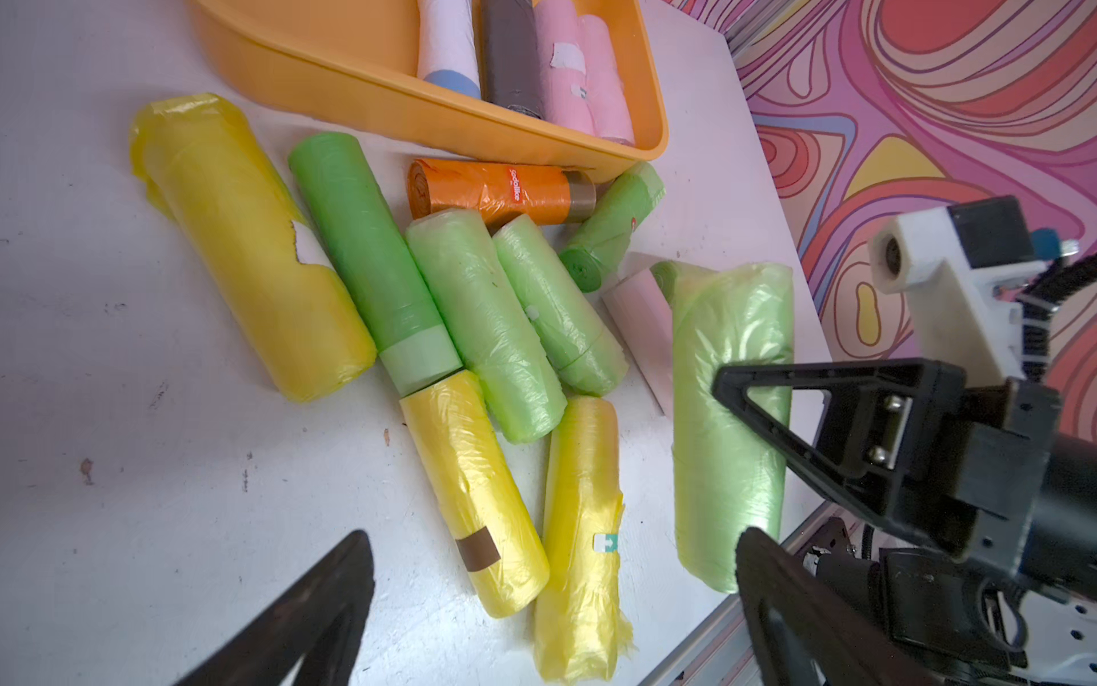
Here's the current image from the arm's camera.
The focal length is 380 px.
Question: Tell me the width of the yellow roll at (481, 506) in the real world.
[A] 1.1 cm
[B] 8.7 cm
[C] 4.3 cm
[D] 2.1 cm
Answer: C

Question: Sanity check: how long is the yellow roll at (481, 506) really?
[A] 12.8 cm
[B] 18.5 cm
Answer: A

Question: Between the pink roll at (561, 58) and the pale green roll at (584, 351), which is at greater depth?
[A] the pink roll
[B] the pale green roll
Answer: A

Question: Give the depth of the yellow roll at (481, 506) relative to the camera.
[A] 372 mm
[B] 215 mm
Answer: B

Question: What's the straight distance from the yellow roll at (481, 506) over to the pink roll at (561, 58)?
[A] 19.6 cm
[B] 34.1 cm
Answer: B

